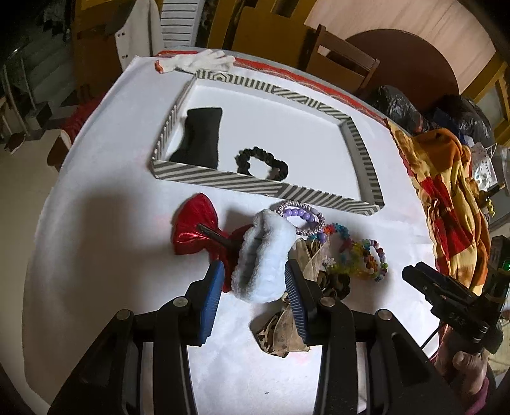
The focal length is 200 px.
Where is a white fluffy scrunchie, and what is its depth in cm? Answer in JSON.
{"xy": [257, 275], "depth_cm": 15.3}
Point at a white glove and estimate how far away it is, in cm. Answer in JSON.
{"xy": [207, 59], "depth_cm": 34.8}
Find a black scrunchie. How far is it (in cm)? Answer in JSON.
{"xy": [243, 164], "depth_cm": 24.5}
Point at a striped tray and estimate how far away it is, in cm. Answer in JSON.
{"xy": [225, 182], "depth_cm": 21.6}
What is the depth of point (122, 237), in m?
0.171
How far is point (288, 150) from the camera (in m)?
0.288
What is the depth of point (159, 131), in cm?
23.7
